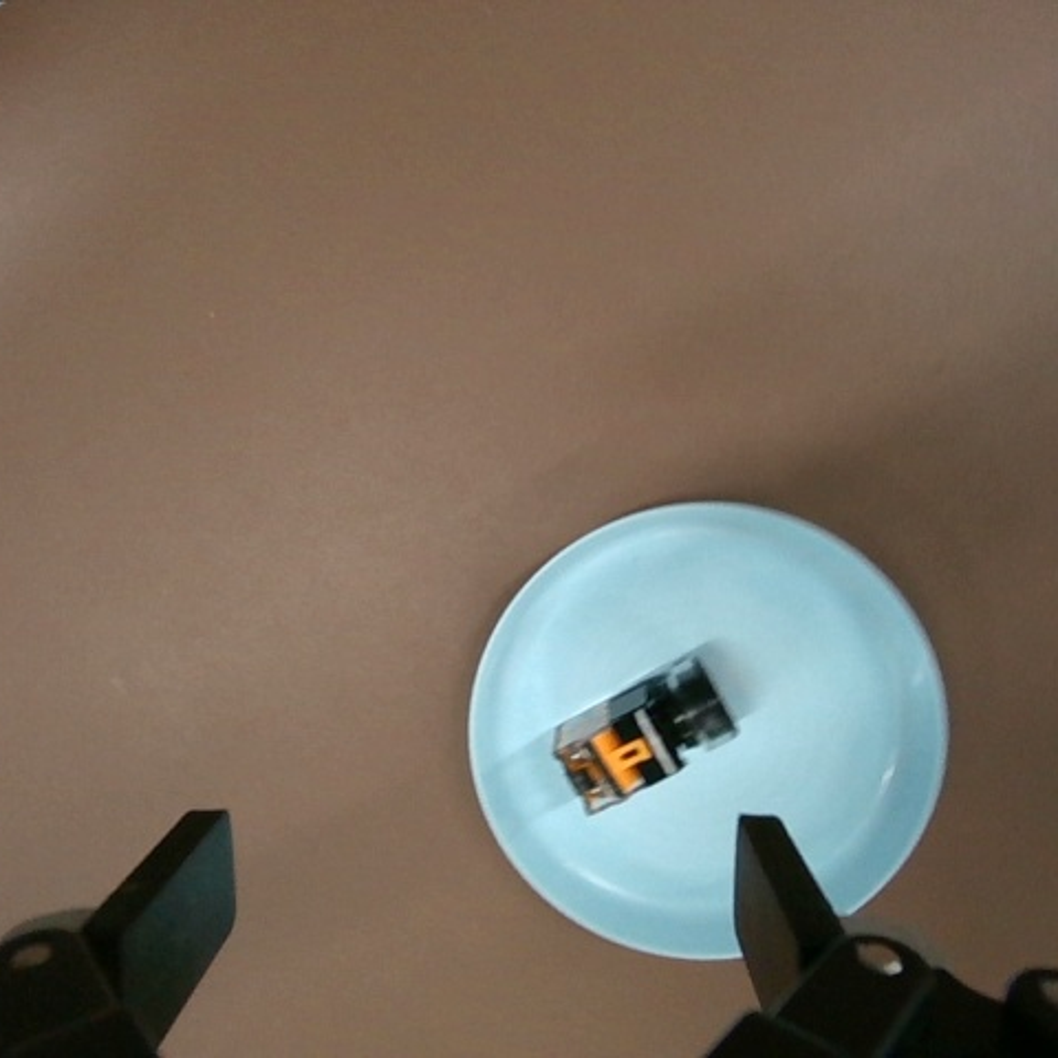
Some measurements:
Assuming the axes x forward, y right, z down, what is the location of the switch in centimeters relative to the camera?
=> [31.9, 3.9, 7.5]
